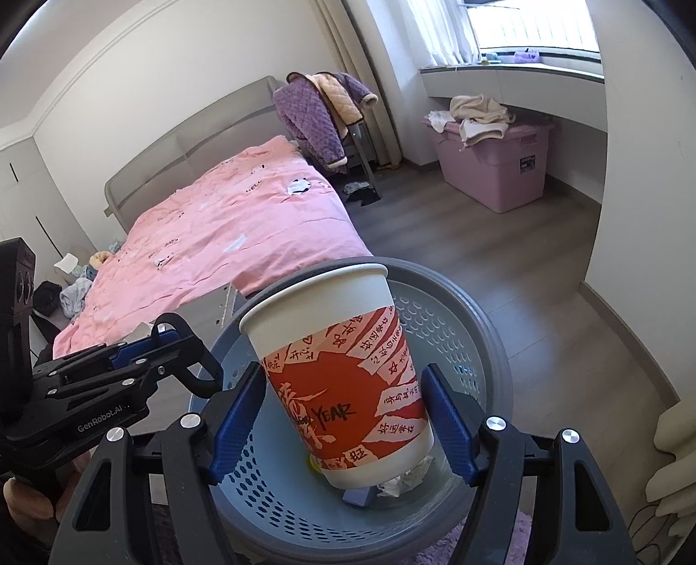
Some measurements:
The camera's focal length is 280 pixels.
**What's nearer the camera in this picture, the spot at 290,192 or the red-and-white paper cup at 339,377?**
the red-and-white paper cup at 339,377

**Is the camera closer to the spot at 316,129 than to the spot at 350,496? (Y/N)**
N

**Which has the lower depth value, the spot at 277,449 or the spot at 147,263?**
the spot at 277,449

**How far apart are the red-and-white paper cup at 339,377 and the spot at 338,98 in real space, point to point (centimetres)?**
150.0 centimeters

